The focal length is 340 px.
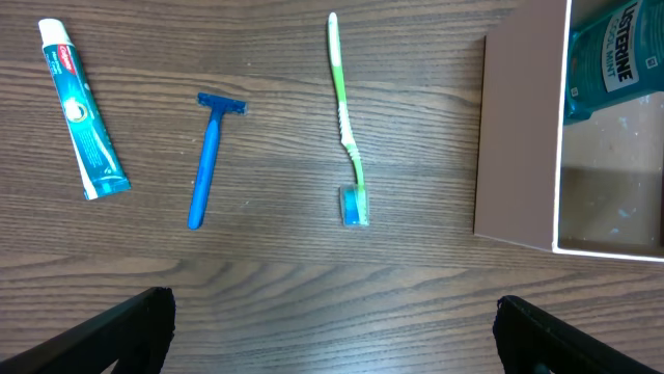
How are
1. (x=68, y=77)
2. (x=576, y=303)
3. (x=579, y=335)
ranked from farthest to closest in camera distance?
(x=576, y=303), (x=68, y=77), (x=579, y=335)

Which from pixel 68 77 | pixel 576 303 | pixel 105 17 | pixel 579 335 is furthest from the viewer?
pixel 576 303

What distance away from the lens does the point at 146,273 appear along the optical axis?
28.1 cm

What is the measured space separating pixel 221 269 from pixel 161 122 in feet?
0.444

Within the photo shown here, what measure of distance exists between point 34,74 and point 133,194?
12.9cm

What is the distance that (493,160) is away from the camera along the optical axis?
10.98 inches

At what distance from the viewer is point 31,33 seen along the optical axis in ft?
0.918

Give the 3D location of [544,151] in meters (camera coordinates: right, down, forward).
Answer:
(0.137, -0.024, 0.216)

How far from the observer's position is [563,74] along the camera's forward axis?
0.675ft

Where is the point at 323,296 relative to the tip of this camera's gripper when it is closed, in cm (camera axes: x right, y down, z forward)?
(-0.8, 6.0, 19.6)

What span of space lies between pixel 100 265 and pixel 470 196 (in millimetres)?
324

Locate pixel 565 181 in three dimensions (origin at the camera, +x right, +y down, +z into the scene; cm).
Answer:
(21.6, -0.6, 31.0)

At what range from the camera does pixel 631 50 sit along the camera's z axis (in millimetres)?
219

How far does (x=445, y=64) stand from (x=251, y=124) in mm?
183

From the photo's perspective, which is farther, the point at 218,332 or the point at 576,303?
the point at 576,303

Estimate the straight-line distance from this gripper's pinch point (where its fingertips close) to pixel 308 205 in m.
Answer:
0.199

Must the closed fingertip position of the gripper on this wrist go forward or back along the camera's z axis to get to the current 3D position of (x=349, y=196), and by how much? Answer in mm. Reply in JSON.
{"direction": "forward", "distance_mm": 190}

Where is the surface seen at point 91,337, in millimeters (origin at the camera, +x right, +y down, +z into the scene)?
(-47, 29, 65)

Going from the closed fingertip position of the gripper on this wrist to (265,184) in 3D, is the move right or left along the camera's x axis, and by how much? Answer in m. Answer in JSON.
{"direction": "left", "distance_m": 0.057}

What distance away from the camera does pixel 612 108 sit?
316mm

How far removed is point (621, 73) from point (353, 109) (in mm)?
194

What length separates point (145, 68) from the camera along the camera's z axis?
0.286 meters

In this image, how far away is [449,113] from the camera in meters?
0.305

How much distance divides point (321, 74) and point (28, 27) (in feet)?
0.811

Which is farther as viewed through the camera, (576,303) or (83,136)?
(576,303)

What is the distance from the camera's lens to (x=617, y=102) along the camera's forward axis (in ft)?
0.814
